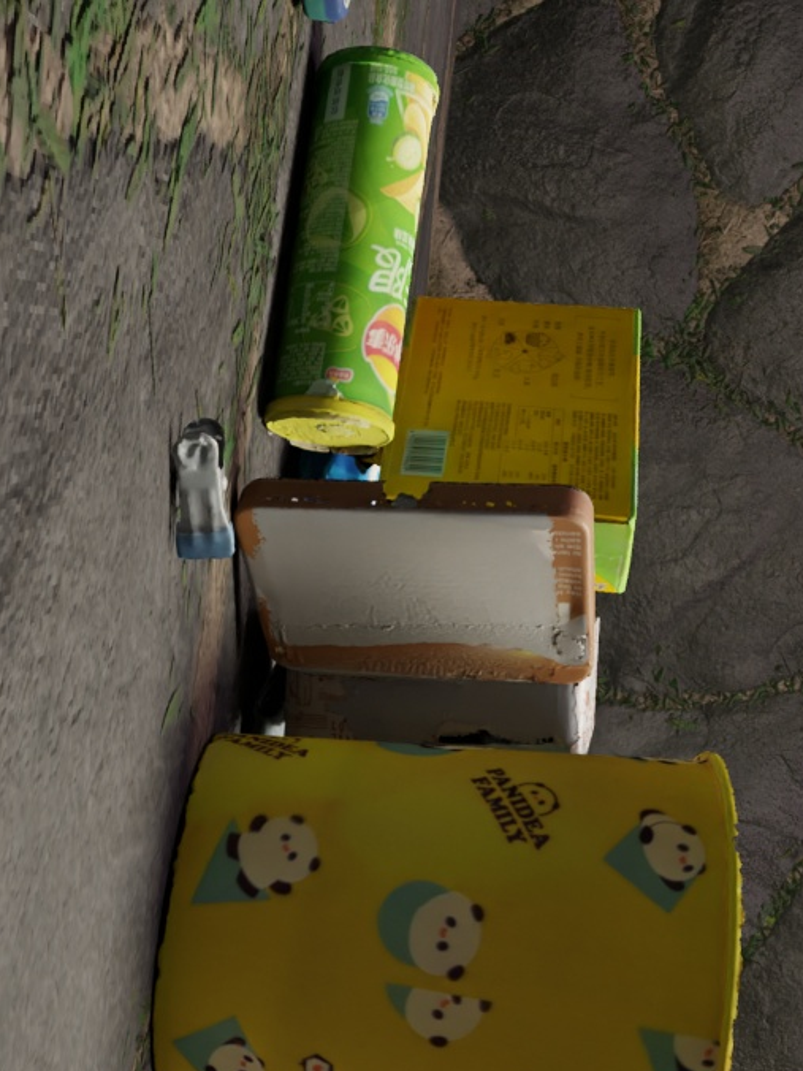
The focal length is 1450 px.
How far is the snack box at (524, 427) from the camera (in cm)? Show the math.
Opposite edges: (599, 307), (599, 592)
Actual size parallel to the image plane: about 18.6 cm
Size in pixels = 592 - 307 = 285 px
Depth = focal length * actual size / size in pixels = 1450 * 18.6 / 285 = 94.6 cm
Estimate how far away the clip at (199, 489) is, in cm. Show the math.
Opposite edges: (192, 421), (207, 559)
Actual size parallel to the image plane: about 5.5 cm
Size in pixels = sqrt((207 - 192)^2 + (559 - 421)^2) = 139 px
Depth = focal length * actual size / size in pixels = 1450 * 5.5 / 139 = 57.4 cm
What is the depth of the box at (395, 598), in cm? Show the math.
Opposite edges: (257, 614), (595, 614)
Actual size parallel to the image plane: about 18.8 cm
Size in pixels = 595 - 257 = 338 px
Depth = focal length * actual size / size in pixels = 1450 * 18.8 / 338 = 80.7 cm
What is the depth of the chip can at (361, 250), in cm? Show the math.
Opposite edges: (392, 48), (325, 451)
Actual size parallel to the image plane: about 22.7 cm
Size in pixels = sqrt((392 - 325)^2 + (451 - 48)^2) = 409 px
Depth = focal length * actual size / size in pixels = 1450 * 22.7 / 409 = 80.5 cm
